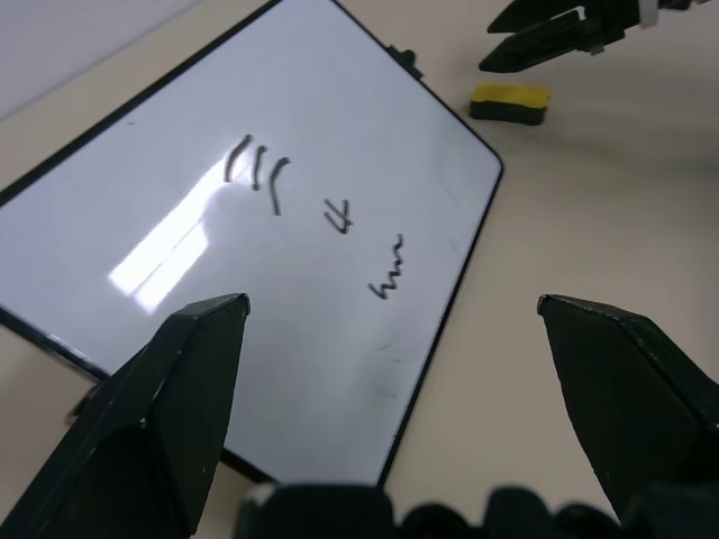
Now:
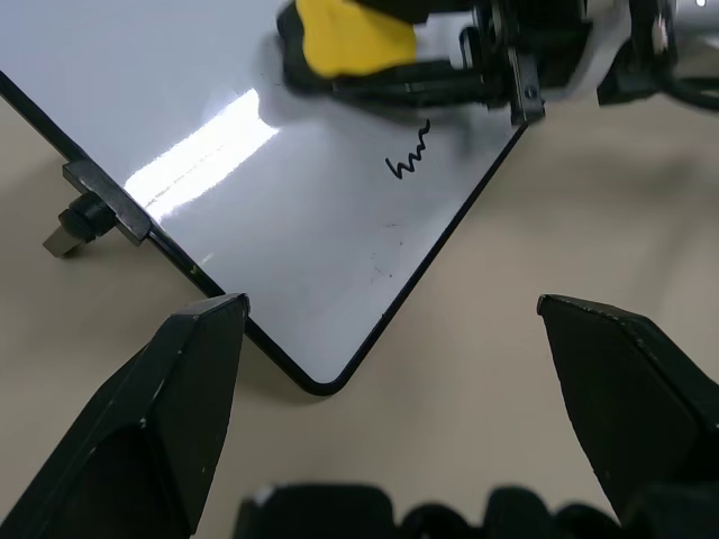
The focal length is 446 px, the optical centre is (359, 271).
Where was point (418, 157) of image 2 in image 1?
[398, 272]
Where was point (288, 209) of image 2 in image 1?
[290, 361]
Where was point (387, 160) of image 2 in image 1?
[369, 285]
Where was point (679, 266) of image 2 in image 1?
[666, 309]
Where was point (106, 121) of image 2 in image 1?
[118, 335]
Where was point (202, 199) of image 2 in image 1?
hidden
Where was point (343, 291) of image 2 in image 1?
[355, 422]
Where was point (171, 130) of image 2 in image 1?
hidden
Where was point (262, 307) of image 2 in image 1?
[285, 461]
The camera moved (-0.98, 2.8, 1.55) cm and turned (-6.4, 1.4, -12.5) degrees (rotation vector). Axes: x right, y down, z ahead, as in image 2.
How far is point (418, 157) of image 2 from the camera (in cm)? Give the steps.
Same point in image 1: (398, 272)
Lens distortion: small
Without the rotation = (398, 272) rotated by (6.4, -1.4, 12.5) degrees = (392, 230)
Shift in y = 230 - 157 = 73 px
Pixels from centre = 230 - 271 = -41 px
Depth = (focal length × move down - pixels from centre × move ahead) / shift = (446 × 2.8 - (-41) × 1.55) / 73 = (1248.8 - (-63.55)) / 73 = 1312.35 / 73 = 18.0 cm
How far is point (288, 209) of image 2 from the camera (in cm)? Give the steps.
Same point in image 1: (290, 361)
Lens distortion: small
Without the rotation = (290, 361) rotated by (6.4, -1.4, 12.5) degrees = (268, 293)
Shift in y = 293 - 209 = 84 px
Pixels from centre = 293 - 271 = 22 px
Depth = (focal length × move down - pixels from centre × move ahead) / shift = (446 × 2.8 - 22 × 1.55) / 84 = (1248.8 - 34.1) / 84 = 1214.7 / 84 = 14.5 cm
